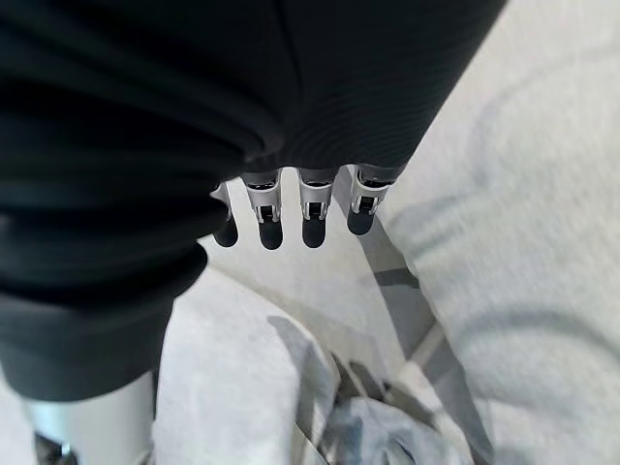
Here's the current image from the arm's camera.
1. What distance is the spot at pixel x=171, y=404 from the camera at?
21.9 centimetres
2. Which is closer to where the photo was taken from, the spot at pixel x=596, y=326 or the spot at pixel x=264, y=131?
The spot at pixel x=264, y=131
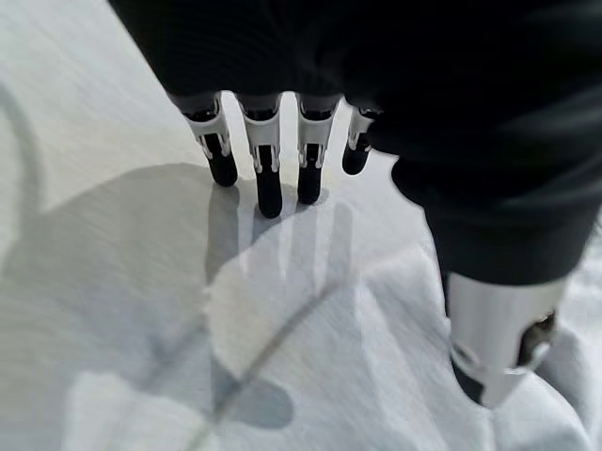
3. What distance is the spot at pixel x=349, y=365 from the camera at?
13.9 centimetres
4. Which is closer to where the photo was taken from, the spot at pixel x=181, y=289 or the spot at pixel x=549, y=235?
The spot at pixel x=549, y=235
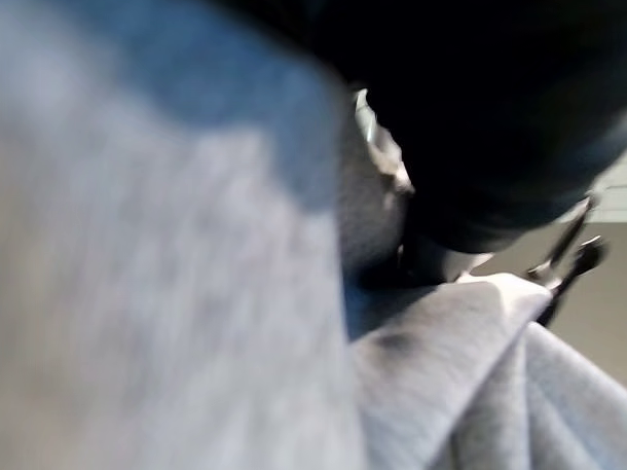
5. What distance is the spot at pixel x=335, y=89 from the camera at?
7.2 centimetres
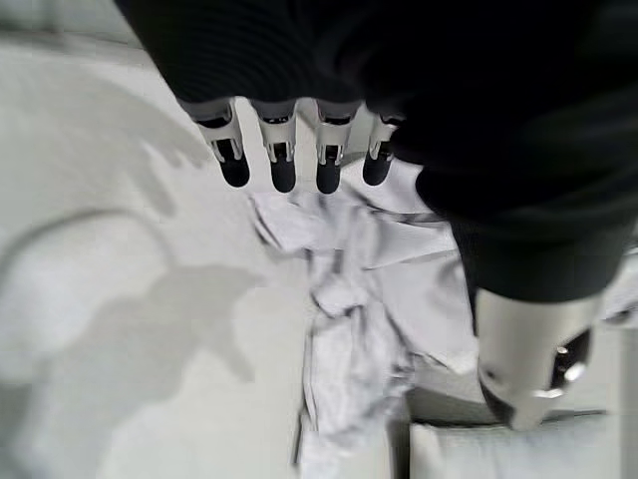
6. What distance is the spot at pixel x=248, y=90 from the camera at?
8.0 centimetres
